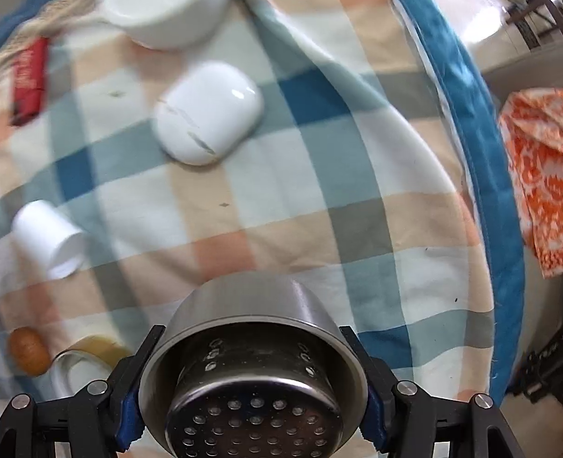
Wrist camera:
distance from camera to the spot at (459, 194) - 13.0 cm
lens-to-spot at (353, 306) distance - 14.2 cm
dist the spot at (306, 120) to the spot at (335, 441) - 13.3 cm
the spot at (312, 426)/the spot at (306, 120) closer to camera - the spot at (312, 426)
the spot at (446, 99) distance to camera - 12.7 cm
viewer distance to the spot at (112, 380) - 6.9 cm
